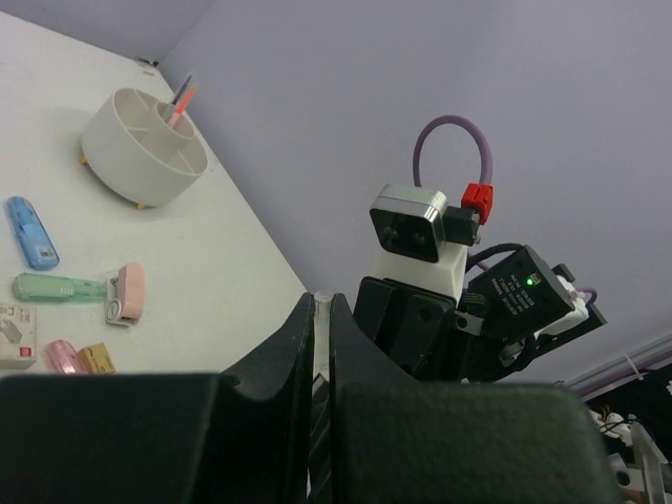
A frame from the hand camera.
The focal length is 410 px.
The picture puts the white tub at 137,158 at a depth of 49.9 cm.
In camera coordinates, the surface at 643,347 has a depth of 69.8 cm.
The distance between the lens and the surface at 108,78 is 69.3 cm.
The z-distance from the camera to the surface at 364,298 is 24.7 cm.
